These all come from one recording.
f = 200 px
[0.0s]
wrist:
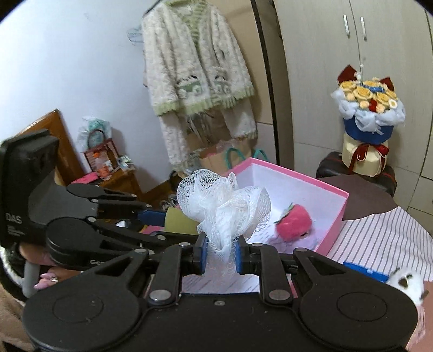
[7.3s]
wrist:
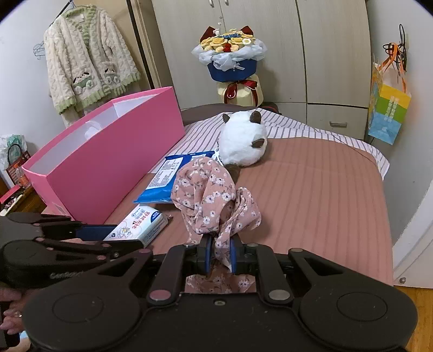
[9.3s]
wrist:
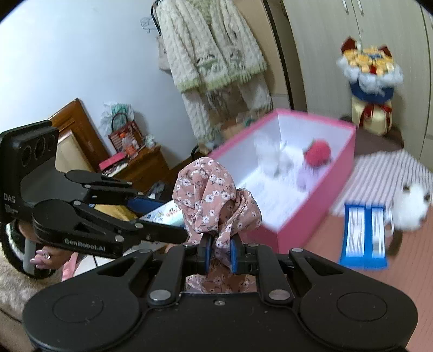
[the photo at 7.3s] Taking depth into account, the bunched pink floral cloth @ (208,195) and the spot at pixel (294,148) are 241 millimetres apart.
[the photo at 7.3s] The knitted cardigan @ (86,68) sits 766 millimetres from the camera.
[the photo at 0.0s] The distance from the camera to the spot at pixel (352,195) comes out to 407 millimetres.
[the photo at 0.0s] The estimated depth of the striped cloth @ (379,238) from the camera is 288 millimetres.
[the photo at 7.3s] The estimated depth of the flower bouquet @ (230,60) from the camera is 611 millimetres.
